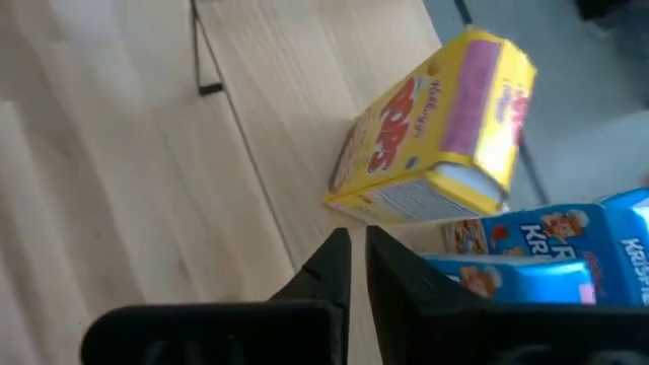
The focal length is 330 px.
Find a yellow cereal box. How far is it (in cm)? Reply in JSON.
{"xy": [424, 166], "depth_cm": 12.8}
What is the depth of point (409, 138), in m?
0.15
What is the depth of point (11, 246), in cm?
28.2
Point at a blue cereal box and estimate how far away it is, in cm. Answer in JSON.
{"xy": [508, 279], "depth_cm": 13.7}
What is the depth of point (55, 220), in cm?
29.6
